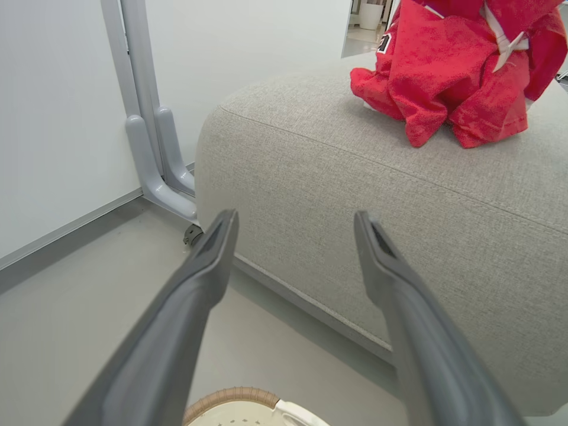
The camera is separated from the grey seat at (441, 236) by 26.5 centimetres.
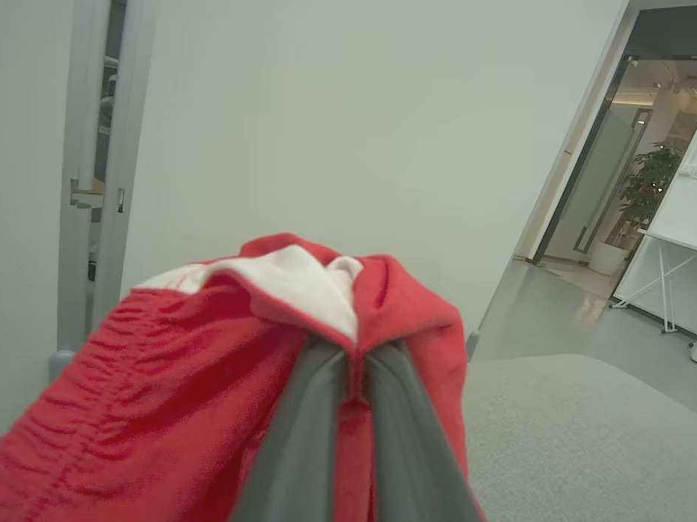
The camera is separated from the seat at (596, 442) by 48.9 centimetres.
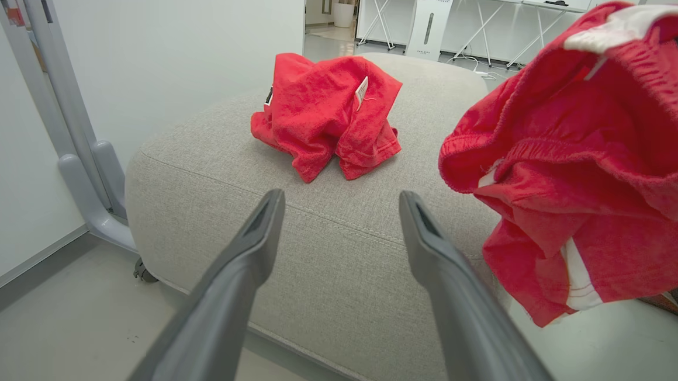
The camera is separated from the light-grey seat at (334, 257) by 30.2 centimetres.
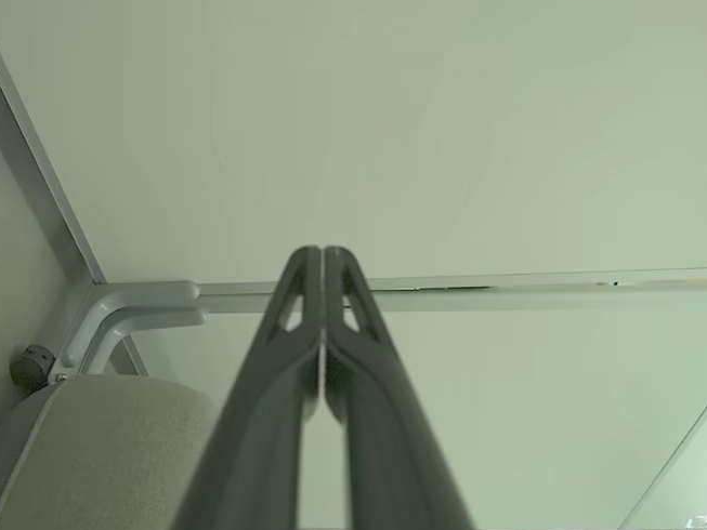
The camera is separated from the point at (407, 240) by 82.2 centimetres.
